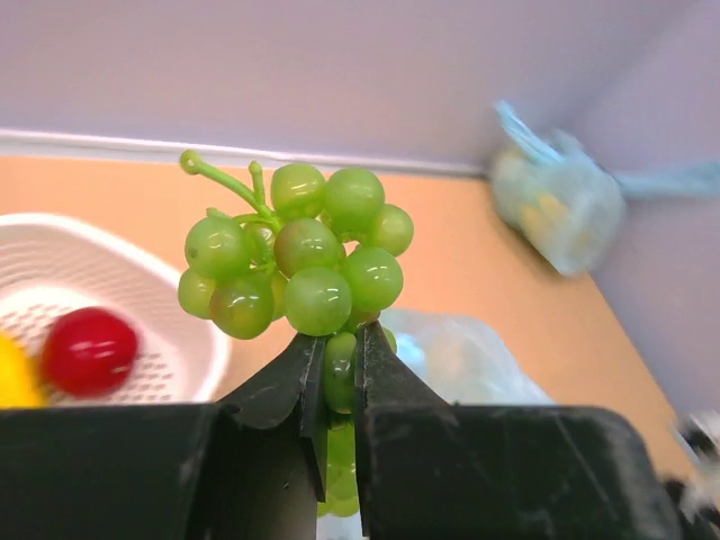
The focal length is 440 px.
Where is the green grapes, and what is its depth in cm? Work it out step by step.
Pixel: (302, 266)
Edge pixels: (276, 253), (336, 238)
Apparent span = √((336 − 276)² + (253 − 238)²) = 62 px
Real span ≈ 2.0 cm
Distance from the camera = focal length × real span ÷ apparent span = 440 × 2.0 ÷ 62 = 14.2 cm
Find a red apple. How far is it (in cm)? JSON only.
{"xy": [90, 352], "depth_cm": 34.5}
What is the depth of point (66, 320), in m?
0.356
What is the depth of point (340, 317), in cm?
12.4
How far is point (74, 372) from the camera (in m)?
0.342
